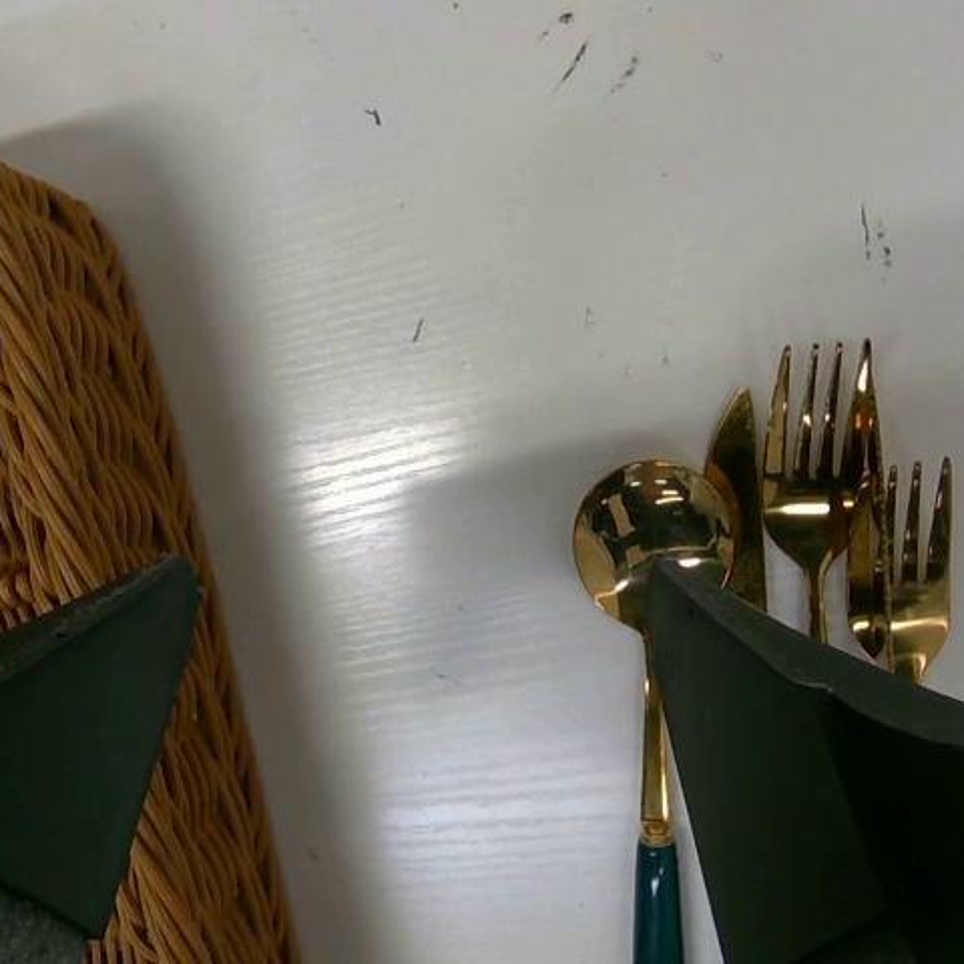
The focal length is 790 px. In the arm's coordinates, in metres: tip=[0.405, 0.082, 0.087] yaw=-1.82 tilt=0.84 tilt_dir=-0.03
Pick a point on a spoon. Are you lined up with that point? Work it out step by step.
Spoon: pixel (645, 513)
Going straight down, the gripper lands at: (489, 532)
Offset right in the picture ≈ 0.041 m
Offset up in the picture ≈ 0.008 m
Picture right, in the arm's axes = (cos(yaw), sin(yaw)) = (cos(-1.82), sin(-1.82)) = (-0.247, -0.969)
Picture up, in the arm's axes = (-sin(yaw), cos(yaw)) = (0.969, -0.247)
Move = offset right × picture right + offset up × picture up = 0.041 × (-0.247, -0.969) + 0.008 × (0.969, -0.247) = (-0.002, -0.042) m
Target = tip + move = (0.405, 0.082) + (-0.002, -0.042) = (0.403, 0.040) m
Length of the move = √((-0.002)² + (-0.042)²) = 0.042 m
Lined up (within 0.02 m)? 0.042 ≥ 0.02, so no
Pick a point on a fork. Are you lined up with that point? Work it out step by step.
Fork: pixel (806, 497)
Going straight down, the gripper lands at: (489, 532)
Offset right in the picture ≈ 0.081 m
Offset up in the picture ≈ 0.011 m
Picture right, in the arm's axes = (cos(yaw), sin(yaw)) = (cos(-1.82), sin(-1.82)) = (-0.247, -0.969)
Picture up, in the arm's axes = (-sin(yaw), cos(yaw)) = (0.969, -0.247)
Move = offset right × picture right + offset up × picture up = 0.081 × (-0.247, -0.969) + 0.011 × (0.969, -0.247) = (-0.009, -0.081) m
Target = tip + move = (0.405, 0.082) + (-0.009, -0.081) = (0.396, 0.001) m
Length of the move = √((-0.009)² + (-0.081)²) = 0.081 m
Lined up (within 0.02 m)? 0.081 ≥ 0.02, so no
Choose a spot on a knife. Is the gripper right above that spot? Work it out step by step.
Knife: pixel (732, 470)
Going straight down, the gripper lands at: (489, 532)
Offset right in the picture ≈ 0.063 m
Offset up in the picture ≈ 0.017 m
Picture right, in the arm's axes = (cos(yaw), sin(yaw)) = (cos(-1.82), sin(-1.82)) = (-0.247, -0.969)
Picture up, in the arm's axes = (-sin(yaw), cos(yaw)) = (0.969, -0.247)
Move = offset right × picture right + offset up × picture up = 0.063 × (-0.247, -0.969) + 0.017 × (0.969, -0.247) = (0.001, -0.065) m
Target = tip + move = (0.405, 0.082) + (0.001, -0.065) = (0.406, 0.017) m
Length of the move = √(0.001² + (-0.065)²) = 0.065 m
Lined up (within 0.02 m)? 0.065 ≥ 0.02, so no
